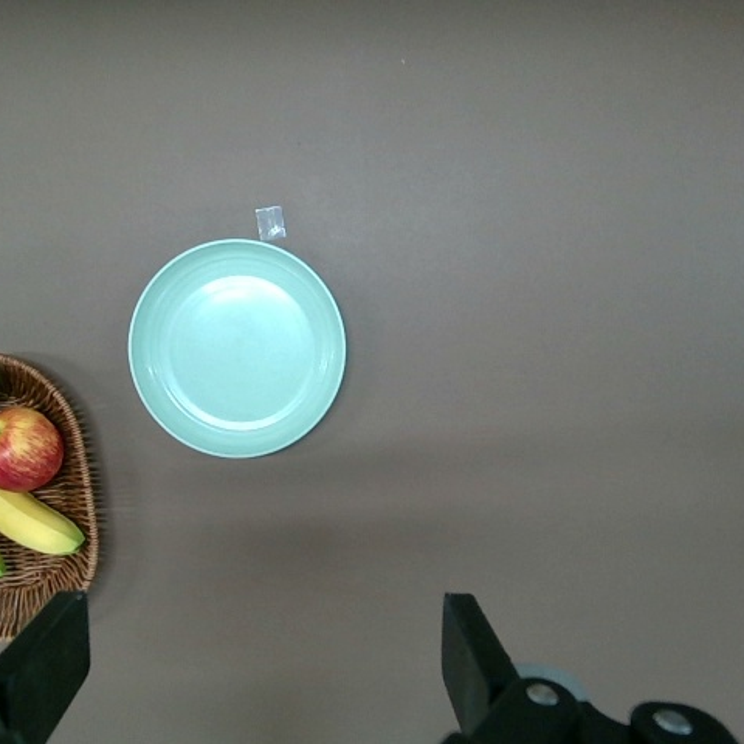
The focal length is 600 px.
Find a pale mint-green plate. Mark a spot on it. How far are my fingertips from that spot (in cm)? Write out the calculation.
Where the fingertips would meet: pixel (267, 605), depth: about 16.4 cm
Pale mint-green plate: pixel (236, 334), depth: about 55.9 cm
Ahead = object depth - fingertip depth = 55.9 - 16.4 = 39.5 cm
Right of the fingertips: about -5.4 cm
Down from the fingertips: about -10.4 cm
Distance = sqrt(ahead^2 + right^2 + down^2) = sqrt(39.5^2 + (-5.4)^2 + (-10.4)^2) = 41.2 cm
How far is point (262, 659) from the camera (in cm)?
59.4
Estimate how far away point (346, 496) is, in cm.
57.5
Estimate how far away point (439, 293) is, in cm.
55.4
